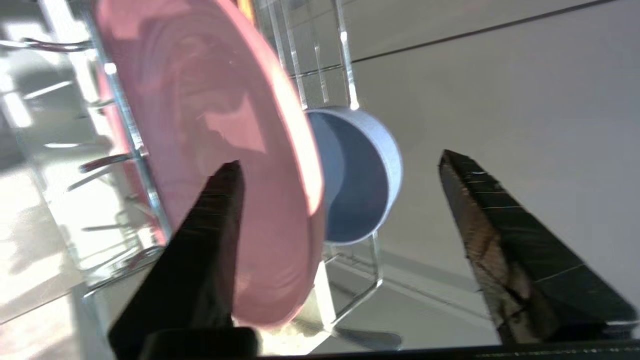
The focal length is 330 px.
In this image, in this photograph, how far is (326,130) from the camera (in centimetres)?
24.3

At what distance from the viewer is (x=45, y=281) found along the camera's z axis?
1.980ft

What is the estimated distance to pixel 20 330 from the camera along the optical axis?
23.36 inches

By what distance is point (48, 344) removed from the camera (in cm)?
62.1

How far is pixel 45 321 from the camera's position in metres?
0.612

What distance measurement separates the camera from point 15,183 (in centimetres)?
56.1
